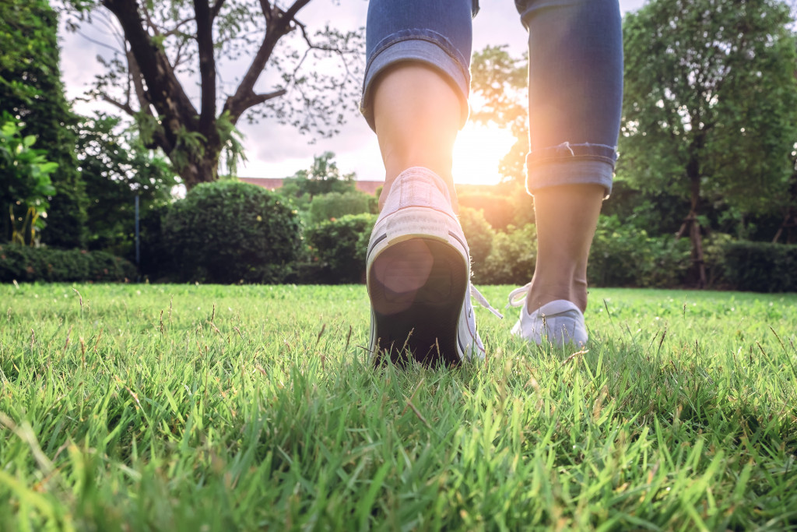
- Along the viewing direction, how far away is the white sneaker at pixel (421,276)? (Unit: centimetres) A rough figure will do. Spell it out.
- Fifty-one centimetres.
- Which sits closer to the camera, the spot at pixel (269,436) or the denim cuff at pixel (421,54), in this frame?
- The spot at pixel (269,436).
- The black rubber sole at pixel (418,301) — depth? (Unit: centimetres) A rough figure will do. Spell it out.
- Fifty-two centimetres.
